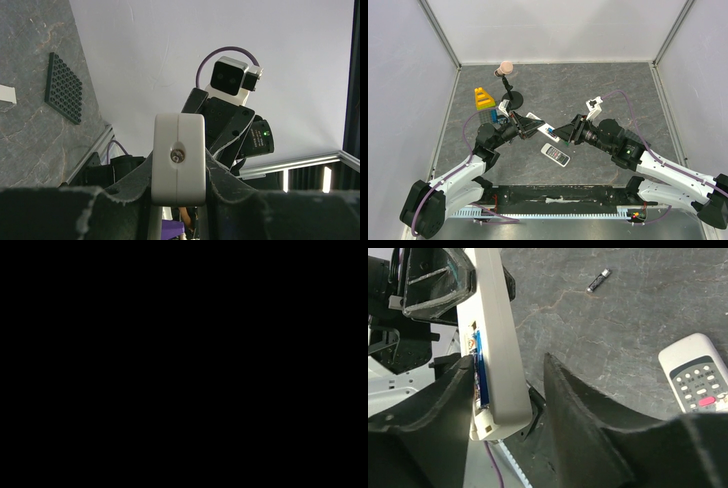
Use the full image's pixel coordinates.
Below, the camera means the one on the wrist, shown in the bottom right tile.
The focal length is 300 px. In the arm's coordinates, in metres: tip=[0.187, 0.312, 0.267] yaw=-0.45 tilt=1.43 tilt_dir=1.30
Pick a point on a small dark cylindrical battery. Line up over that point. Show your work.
Small dark cylindrical battery: pixel (599, 279)
Going straight down, the gripper lands at: (508, 361)
Error right in the picture ~ -0.096 m, after correcting for the viewing angle (in raw pixels, the point is right of the landing spot)
Error up in the picture ~ 0.206 m
Picture right, in the arm's axes = (cos(yaw), sin(yaw)) = (cos(-0.45), sin(-0.45)) = (0.900, -0.435)
Picture up, in the arm's axes = (-sin(yaw), cos(yaw)) = (0.435, 0.900)
Move = error right * picture right + error up * picture up = -0.096 * (0.900, -0.435) + 0.206 * (0.435, 0.900) = (0.003, 0.227) m
New position = tip + move = (0.187, 0.312) + (0.003, 0.227) = (0.190, 0.539) m
Distance to move = sqrt(0.003**2 + 0.227**2) = 0.227 m
Lined up already (within 0.02 m)? 0.227 >= 0.02, so no
